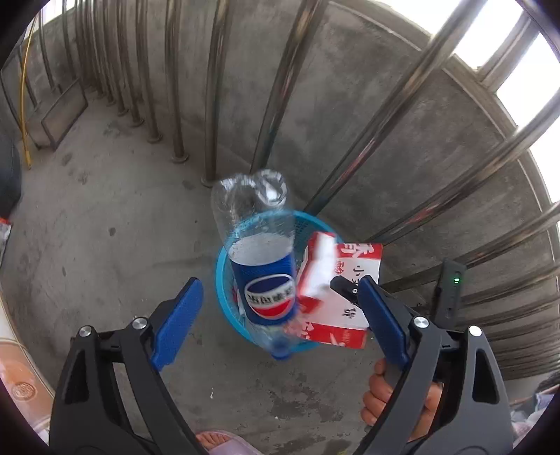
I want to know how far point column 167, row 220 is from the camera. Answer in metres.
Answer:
0.553 m.
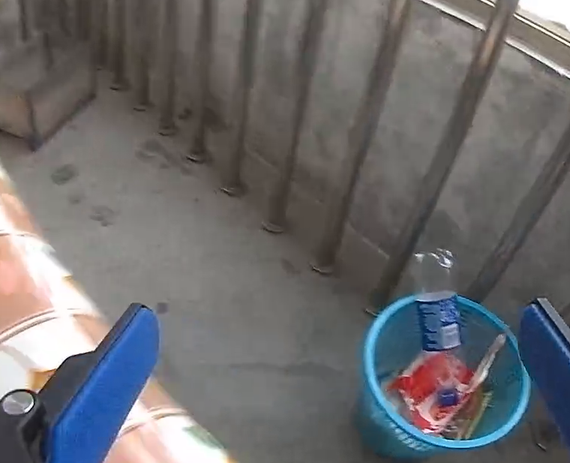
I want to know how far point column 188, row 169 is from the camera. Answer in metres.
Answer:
1.147 m.
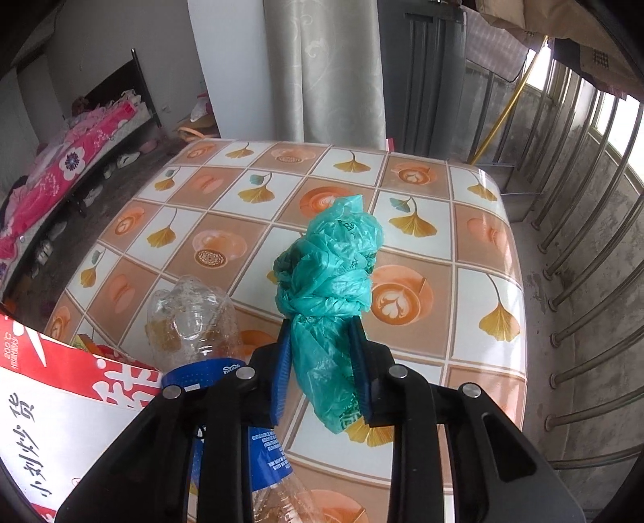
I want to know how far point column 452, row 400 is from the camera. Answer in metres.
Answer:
0.066 m.
